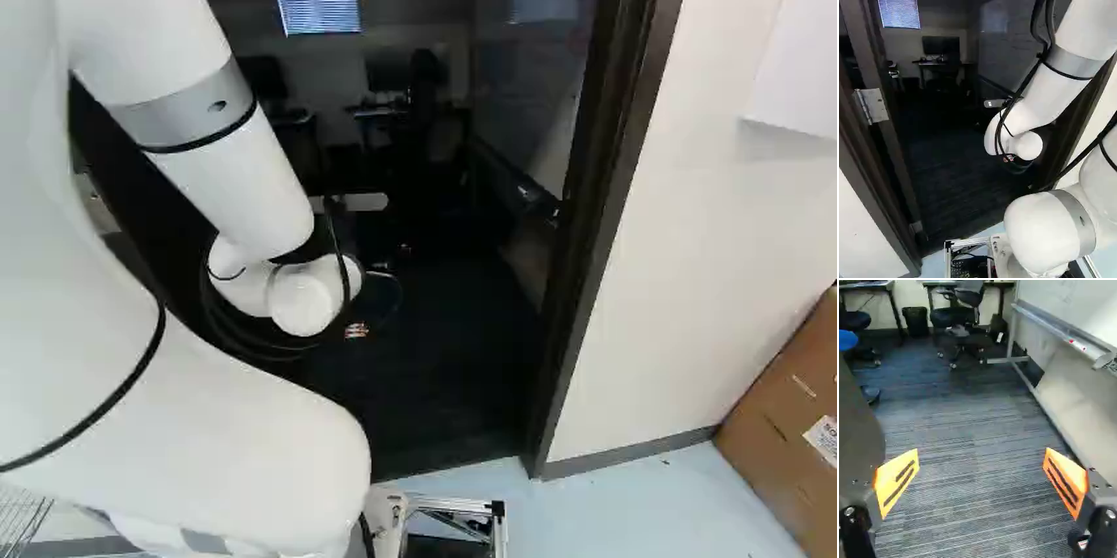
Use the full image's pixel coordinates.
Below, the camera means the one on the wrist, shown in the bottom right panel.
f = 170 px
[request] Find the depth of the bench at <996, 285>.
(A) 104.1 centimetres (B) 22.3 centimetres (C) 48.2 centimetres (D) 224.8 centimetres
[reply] (D) 224.8 centimetres
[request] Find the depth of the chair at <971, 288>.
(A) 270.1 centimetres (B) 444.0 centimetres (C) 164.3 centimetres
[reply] (C) 164.3 centimetres
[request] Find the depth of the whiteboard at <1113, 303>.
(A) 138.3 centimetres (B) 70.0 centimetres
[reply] (B) 70.0 centimetres
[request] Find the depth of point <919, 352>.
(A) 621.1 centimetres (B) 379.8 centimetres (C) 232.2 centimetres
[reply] (C) 232.2 centimetres
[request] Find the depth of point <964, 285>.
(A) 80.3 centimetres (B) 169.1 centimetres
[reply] (B) 169.1 centimetres
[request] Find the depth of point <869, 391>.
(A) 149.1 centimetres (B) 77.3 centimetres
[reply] (A) 149.1 centimetres
